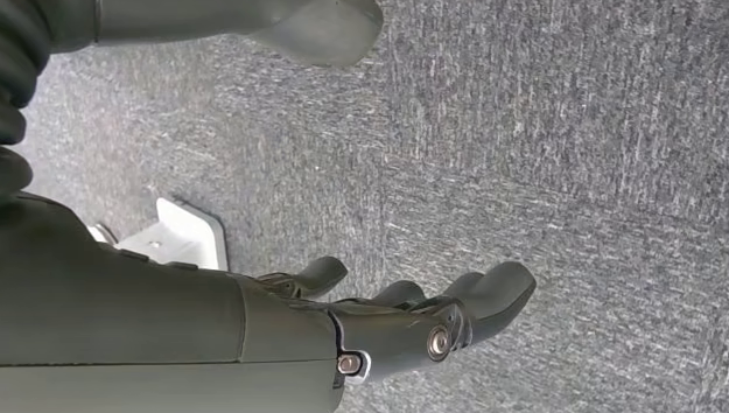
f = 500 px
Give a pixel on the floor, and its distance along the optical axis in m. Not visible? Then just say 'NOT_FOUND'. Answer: (644, 177), 0.546 m
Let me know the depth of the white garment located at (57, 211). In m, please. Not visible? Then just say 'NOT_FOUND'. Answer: NOT_FOUND
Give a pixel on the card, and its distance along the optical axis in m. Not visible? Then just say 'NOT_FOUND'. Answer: NOT_FOUND
